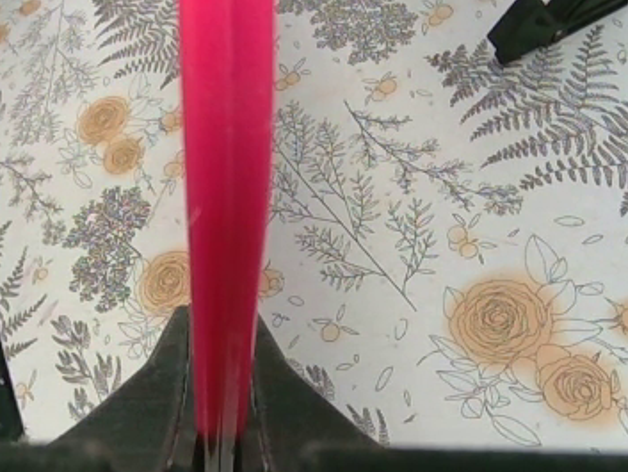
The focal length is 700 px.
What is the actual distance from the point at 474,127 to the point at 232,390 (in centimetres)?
31.4

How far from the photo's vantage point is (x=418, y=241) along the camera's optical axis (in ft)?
1.149

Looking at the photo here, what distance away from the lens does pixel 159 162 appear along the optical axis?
0.426 meters

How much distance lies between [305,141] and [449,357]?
15.0cm

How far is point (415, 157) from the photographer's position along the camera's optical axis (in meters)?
0.375

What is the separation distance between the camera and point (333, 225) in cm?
36.8

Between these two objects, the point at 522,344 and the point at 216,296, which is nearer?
the point at 216,296

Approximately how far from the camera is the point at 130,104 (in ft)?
1.510

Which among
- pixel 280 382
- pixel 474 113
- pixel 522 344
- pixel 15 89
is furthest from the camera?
pixel 15 89

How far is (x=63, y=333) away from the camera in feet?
1.257

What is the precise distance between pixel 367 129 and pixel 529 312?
135mm

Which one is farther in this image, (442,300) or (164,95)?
(164,95)

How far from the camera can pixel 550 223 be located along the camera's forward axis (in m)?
0.336

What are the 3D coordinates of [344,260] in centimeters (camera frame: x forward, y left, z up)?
(35.6, -1.4, -1.2)

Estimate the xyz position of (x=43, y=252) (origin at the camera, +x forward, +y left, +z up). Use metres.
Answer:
(0.418, 0.168, -0.010)

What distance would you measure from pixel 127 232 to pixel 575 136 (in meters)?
0.246

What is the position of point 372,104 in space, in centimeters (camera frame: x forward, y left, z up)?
(40.0, -3.2, 7.4)

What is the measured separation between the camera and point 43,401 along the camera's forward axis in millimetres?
364

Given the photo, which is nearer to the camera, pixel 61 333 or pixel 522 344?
pixel 522 344

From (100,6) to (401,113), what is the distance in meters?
0.275

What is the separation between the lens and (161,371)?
4.14 inches

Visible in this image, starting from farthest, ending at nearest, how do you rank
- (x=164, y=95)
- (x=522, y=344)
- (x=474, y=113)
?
1. (x=164, y=95)
2. (x=474, y=113)
3. (x=522, y=344)

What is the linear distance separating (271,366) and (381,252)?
0.248m
